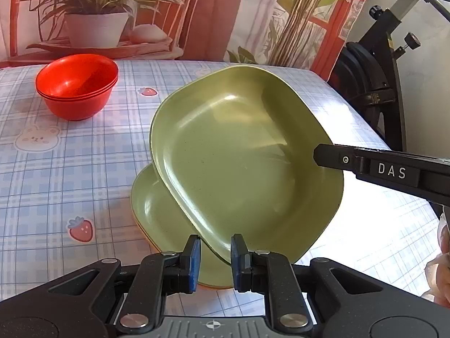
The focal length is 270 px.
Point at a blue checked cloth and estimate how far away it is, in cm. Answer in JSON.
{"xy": [1, 185], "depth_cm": 24.9}
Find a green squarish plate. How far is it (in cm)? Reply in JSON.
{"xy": [241, 163], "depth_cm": 21.1}
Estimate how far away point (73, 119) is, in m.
0.330
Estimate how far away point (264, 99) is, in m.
0.229
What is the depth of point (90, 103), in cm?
31.0
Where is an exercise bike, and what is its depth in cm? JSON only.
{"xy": [382, 76], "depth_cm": 72.8}
